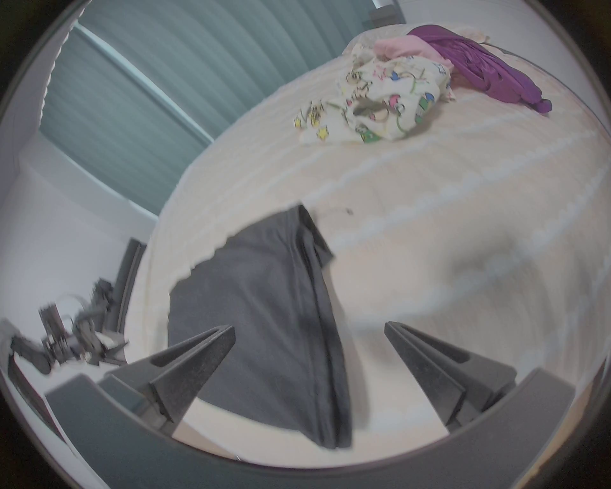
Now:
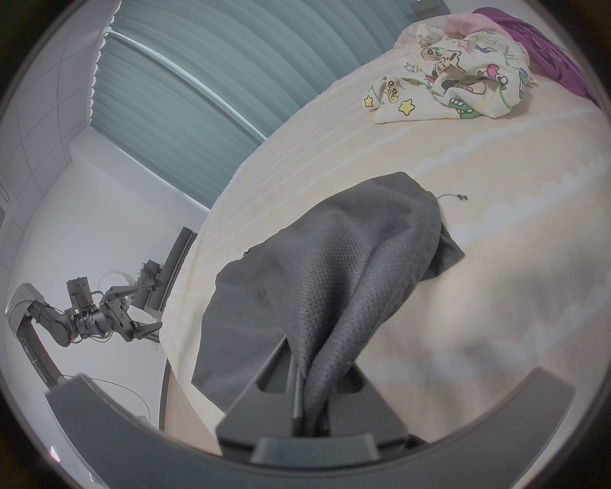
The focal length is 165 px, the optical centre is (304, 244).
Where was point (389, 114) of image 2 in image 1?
[310, 137]
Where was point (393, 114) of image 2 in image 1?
[312, 138]
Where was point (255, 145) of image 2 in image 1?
[201, 148]
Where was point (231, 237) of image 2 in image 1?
[182, 248]
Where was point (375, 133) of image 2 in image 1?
[299, 154]
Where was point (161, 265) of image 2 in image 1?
[112, 282]
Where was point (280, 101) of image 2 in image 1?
[228, 104]
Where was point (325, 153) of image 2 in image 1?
[260, 170]
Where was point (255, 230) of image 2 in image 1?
[203, 242]
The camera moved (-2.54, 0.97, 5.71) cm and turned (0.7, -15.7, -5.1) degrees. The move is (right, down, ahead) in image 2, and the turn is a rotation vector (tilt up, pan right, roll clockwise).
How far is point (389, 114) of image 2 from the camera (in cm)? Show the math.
Match in image 1: (310, 137)
Lens distortion: too large to triangulate
Depth by eye ~ 17.2 cm
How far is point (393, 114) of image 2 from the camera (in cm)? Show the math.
Match in image 1: (312, 138)
Lens distortion: too large to triangulate
Depth by eye ~ 16.8 cm
